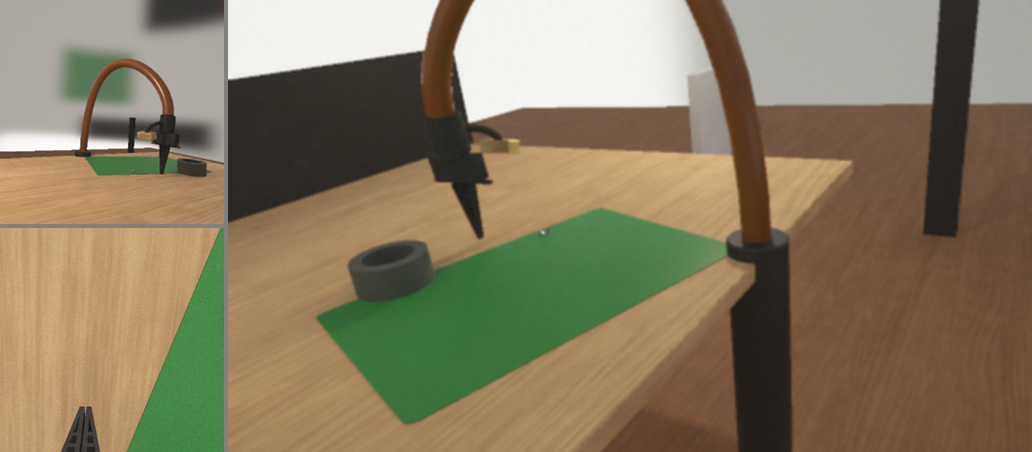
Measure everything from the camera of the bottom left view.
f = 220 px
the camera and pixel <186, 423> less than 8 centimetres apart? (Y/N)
N
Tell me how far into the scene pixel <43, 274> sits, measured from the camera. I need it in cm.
12.9 centimetres
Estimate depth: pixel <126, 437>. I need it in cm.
15.7 centimetres
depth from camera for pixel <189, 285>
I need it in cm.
13.6 centimetres
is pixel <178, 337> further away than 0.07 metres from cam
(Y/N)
Y
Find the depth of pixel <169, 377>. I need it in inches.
5.8 inches
